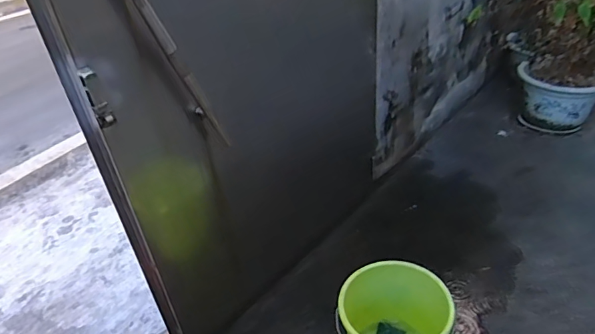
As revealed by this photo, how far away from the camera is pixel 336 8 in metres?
1.856

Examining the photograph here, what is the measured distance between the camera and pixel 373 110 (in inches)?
81.66

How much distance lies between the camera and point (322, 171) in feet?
7.177

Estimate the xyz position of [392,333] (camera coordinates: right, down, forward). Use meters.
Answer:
(0.331, 0.578, 1.514)

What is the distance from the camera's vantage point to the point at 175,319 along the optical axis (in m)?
1.424

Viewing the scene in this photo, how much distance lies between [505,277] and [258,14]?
143.4 centimetres

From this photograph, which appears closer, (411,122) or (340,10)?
(340,10)

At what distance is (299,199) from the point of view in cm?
220.8

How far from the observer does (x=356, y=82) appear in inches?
79.19

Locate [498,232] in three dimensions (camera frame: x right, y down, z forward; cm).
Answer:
(86.9, 28.3, 189.6)

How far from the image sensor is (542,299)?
5.296ft

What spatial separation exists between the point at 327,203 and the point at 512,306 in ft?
3.163

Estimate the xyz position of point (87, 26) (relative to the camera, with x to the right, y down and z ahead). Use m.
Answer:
(-0.450, -0.300, 1.028)

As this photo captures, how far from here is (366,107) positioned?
2060 mm

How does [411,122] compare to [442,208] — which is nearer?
[442,208]

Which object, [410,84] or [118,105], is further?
[410,84]

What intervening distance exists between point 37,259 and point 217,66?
3.820 feet

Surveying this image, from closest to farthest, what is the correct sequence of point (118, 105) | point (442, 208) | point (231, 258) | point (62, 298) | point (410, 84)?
point (118, 105) → point (231, 258) → point (62, 298) → point (442, 208) → point (410, 84)

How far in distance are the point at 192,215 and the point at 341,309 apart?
0.528 m

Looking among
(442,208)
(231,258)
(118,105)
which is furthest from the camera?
(442,208)

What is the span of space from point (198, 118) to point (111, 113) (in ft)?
0.865

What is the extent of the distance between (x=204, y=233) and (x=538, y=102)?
2073 mm

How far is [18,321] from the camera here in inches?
68.65
